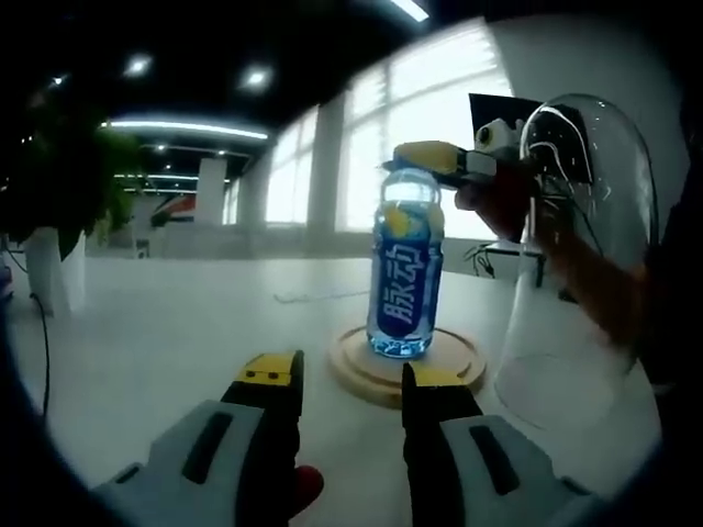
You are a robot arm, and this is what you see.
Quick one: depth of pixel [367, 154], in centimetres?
about 193.8 centimetres
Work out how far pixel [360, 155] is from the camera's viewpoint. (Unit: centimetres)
about 200.6 centimetres
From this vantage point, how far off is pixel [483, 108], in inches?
about 30.1 inches
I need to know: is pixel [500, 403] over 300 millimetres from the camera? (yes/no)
no
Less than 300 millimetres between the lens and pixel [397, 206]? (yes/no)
yes
